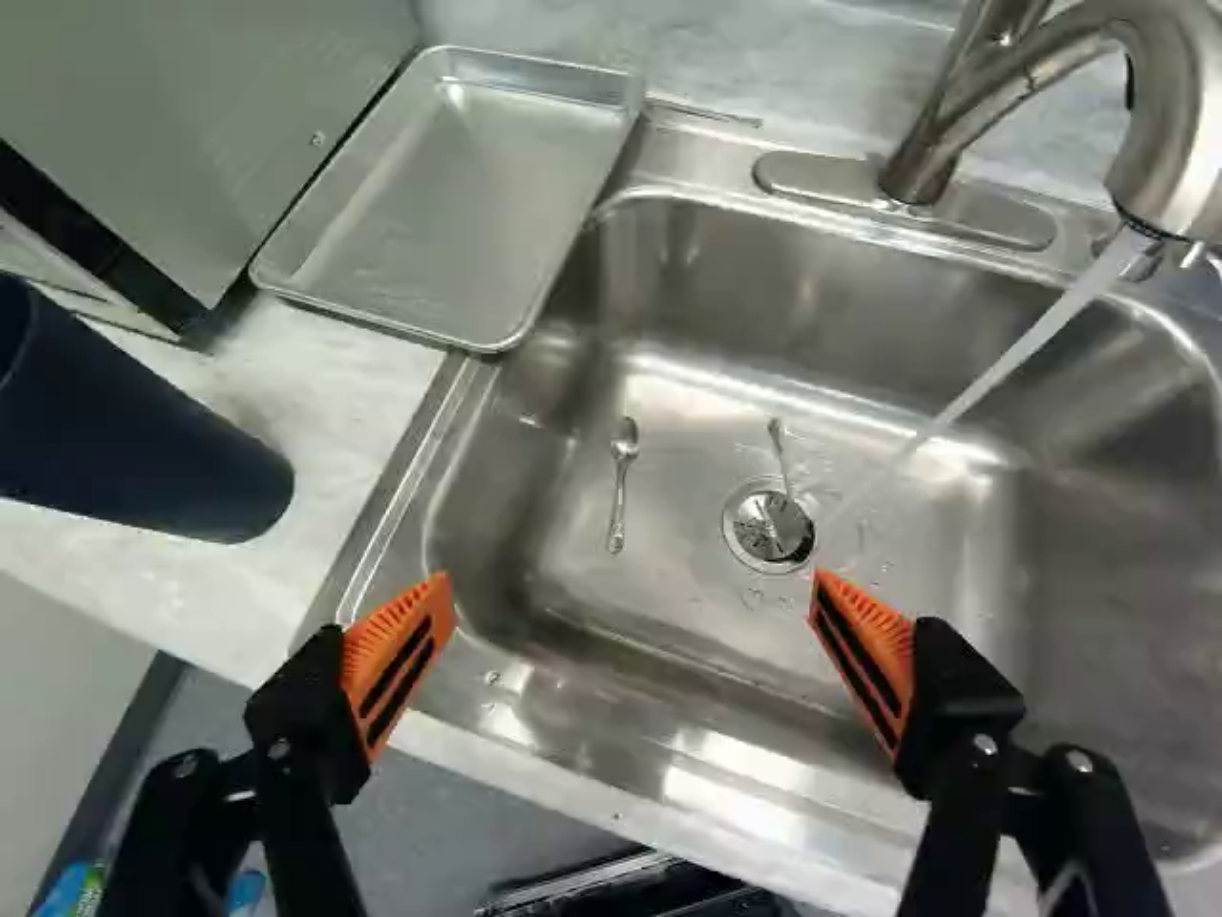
1. If the dark cup is handed over to where the faucet sits, which way does it travel in the image, left or right?
right
2. If the drain and the dark cup were towed in a line straight toward the camera, would the drain be in front?
no
3. Does the left side of the frame lie nearer to the faucet than the right side does?
no
4. Going straight to the dark cup from the drain, does the wrist move toward the image's right or left side?
left
5. If this picture were rotated 90 degrees counterclockwise, which of the faucet or the drain would be further left?
the faucet
